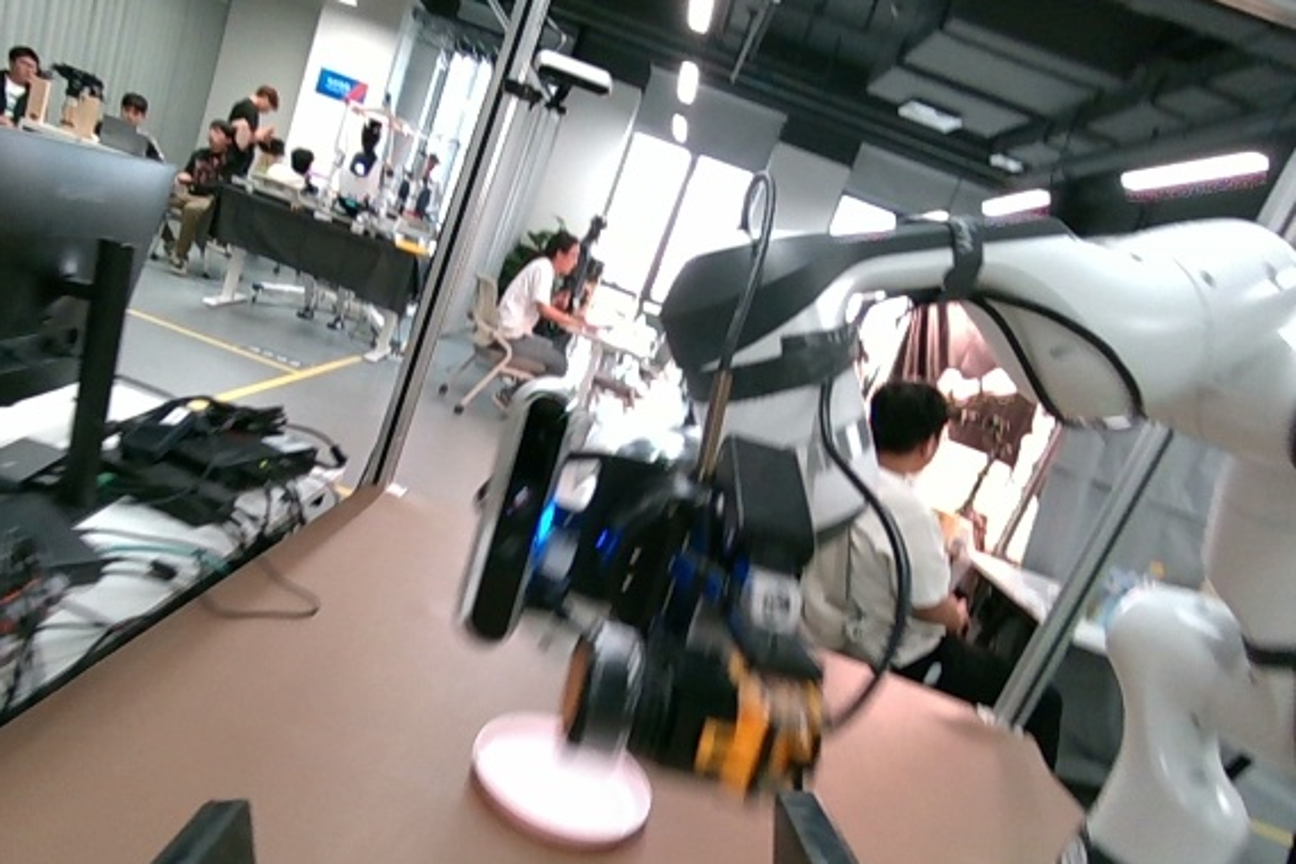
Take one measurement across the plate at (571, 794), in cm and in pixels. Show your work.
Physical span: about 18.4 cm
Edge pixels: (476, 739), (643, 827)
Span in pixels = sqrt((643 - 476)^2 + (827 - 739)^2) = 189 px
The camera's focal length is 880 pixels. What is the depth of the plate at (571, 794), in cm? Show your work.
Distance = focal length * physical span / span in pixels = 880 * 18.4 / 189 = 85.7 cm
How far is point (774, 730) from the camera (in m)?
0.369
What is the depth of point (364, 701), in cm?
90.4
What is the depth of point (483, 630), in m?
0.416
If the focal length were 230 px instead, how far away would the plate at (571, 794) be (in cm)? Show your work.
Distance = focal length * physical span / span in pixels = 230 * 18.4 / 189 = 22.4 cm
